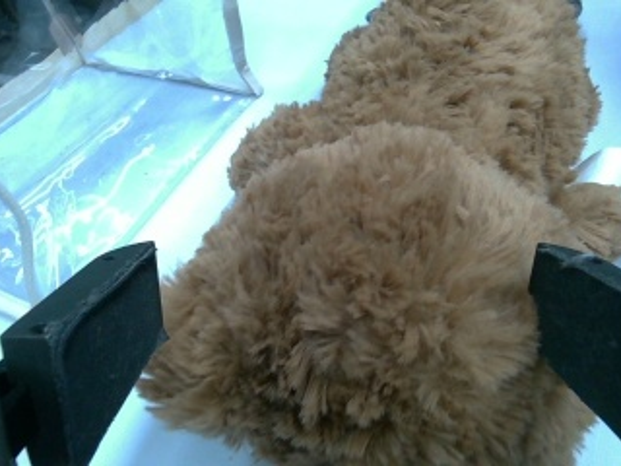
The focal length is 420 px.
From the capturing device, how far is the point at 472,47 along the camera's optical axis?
15.8 cm

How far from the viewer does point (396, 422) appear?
8.8cm

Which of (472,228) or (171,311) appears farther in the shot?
(171,311)

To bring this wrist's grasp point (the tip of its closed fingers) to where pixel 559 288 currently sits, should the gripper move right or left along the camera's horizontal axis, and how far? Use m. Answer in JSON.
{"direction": "right", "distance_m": 0.040}

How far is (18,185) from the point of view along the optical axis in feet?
1.031

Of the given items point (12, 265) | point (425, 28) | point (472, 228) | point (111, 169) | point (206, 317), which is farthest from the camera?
point (111, 169)

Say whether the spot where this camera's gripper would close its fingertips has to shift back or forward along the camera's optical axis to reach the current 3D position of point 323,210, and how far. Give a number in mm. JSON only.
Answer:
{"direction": "back", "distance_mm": 20}

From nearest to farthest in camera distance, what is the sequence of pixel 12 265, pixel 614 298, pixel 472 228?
pixel 614 298
pixel 472 228
pixel 12 265

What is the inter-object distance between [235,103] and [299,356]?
0.985 ft

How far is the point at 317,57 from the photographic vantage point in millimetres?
393

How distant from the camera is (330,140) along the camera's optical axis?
0.533 ft

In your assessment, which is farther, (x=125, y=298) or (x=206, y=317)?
(x=206, y=317)

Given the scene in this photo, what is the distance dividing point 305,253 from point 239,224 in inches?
1.23

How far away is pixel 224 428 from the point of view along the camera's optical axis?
10.2cm

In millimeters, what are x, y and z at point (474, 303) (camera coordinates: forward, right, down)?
(85, 33, 14)

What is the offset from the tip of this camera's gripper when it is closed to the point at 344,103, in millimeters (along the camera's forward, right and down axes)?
(52, 5, -58)

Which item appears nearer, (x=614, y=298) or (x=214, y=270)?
(x=614, y=298)

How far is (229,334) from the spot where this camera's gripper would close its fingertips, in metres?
0.036

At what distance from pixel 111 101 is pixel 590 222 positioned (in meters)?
0.373

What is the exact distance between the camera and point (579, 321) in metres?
0.076

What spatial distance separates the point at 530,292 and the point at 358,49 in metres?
0.129

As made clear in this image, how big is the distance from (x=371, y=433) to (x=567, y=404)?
0.042 metres

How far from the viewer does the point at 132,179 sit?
0.308 meters

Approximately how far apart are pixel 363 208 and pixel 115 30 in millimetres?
382

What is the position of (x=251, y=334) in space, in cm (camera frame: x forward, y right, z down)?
(10.7, -1.5, 2.6)

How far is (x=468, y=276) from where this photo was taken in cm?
8.4

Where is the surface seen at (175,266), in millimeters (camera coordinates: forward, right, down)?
(257, -83, 21)
